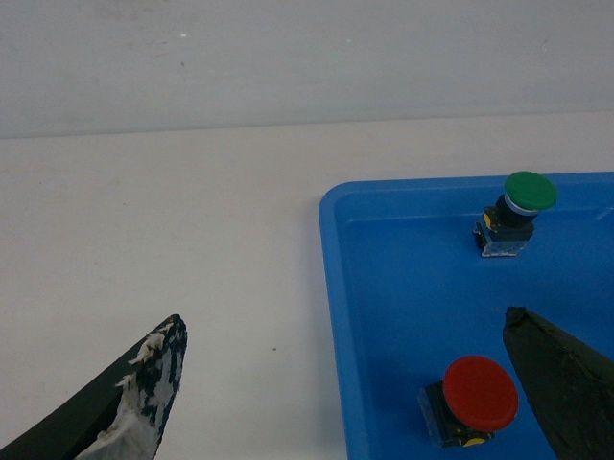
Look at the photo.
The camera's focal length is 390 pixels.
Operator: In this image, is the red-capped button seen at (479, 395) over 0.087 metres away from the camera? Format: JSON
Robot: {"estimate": true}
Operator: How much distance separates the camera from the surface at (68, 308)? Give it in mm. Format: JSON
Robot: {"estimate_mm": 305}
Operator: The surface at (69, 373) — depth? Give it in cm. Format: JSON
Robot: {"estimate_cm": 27.5}
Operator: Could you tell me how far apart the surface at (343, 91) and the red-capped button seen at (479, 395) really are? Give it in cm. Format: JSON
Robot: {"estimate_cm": 36.8}
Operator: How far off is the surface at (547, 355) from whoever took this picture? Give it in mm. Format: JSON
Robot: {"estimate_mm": 85}
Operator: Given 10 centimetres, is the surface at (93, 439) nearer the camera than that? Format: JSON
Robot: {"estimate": true}
